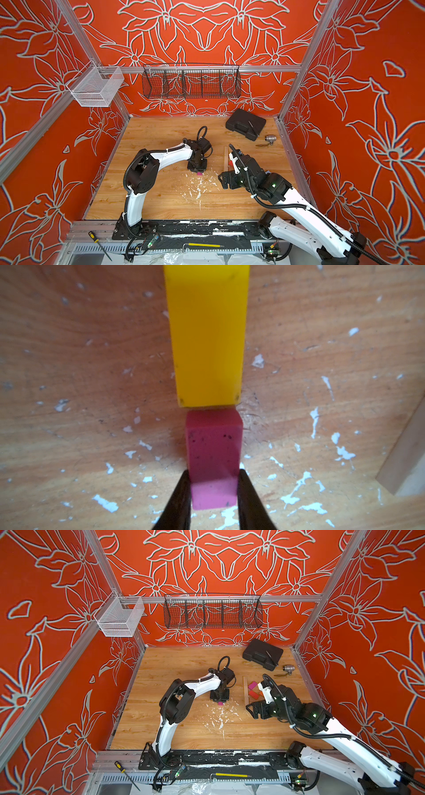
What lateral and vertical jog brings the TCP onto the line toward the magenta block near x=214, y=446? 0 millimeters left, then 32 millimeters up.
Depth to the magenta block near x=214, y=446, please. 75 millimeters.
